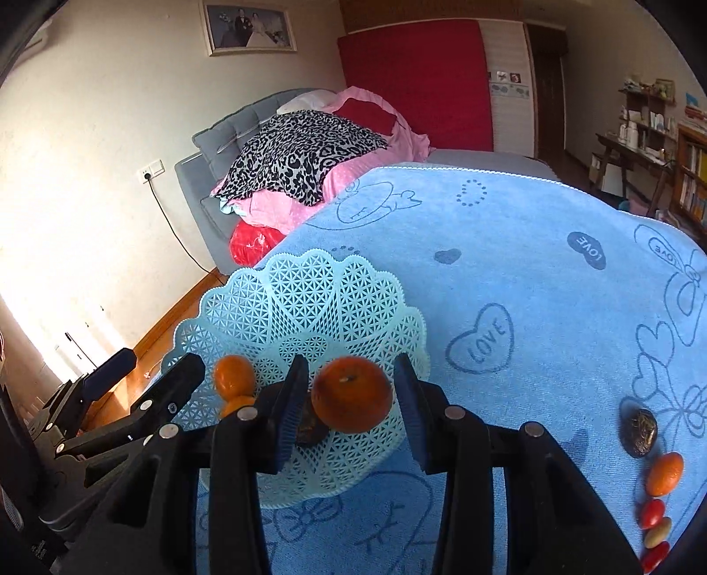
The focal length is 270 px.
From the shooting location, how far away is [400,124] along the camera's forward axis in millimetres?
1812

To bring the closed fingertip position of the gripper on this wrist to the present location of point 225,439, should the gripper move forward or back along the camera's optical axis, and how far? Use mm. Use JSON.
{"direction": "back", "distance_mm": 67}

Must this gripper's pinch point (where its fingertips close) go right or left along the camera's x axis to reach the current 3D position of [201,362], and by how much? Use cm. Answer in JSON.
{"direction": "left", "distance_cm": 8.4}

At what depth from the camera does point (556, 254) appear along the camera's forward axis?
0.880ft

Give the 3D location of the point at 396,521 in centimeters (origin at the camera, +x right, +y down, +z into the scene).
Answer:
(2.9, 14.6, 12.5)

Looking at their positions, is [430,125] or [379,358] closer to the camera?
[379,358]

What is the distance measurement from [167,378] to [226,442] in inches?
2.79

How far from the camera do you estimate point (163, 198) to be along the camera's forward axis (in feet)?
4.288

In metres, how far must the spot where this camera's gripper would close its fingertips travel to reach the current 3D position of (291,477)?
0.093

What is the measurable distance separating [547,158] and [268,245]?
427.2 cm

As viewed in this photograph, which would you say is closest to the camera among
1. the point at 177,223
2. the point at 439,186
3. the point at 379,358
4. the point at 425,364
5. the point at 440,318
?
the point at 425,364

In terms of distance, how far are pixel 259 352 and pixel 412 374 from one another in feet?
0.616

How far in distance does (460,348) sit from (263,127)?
1.927 meters

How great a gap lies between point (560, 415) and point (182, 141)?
199.7 centimetres

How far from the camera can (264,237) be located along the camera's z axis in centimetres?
137.6

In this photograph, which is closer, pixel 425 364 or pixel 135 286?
pixel 425 364

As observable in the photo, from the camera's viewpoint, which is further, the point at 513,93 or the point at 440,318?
the point at 513,93

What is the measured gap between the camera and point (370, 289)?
0.760 ft

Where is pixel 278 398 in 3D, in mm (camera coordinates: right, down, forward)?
(-25, 37, 86)

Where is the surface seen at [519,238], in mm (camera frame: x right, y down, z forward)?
(222, -70, 303)

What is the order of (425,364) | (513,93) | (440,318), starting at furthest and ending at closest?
(513,93)
(440,318)
(425,364)

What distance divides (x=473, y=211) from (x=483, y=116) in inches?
122.67

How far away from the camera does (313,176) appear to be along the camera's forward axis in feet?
3.452

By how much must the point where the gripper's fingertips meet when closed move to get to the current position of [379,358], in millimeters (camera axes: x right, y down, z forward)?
(21, 16, 81)

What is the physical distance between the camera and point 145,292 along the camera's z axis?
1318 mm

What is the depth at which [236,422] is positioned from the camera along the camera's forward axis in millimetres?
70

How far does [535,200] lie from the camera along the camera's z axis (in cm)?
34.5
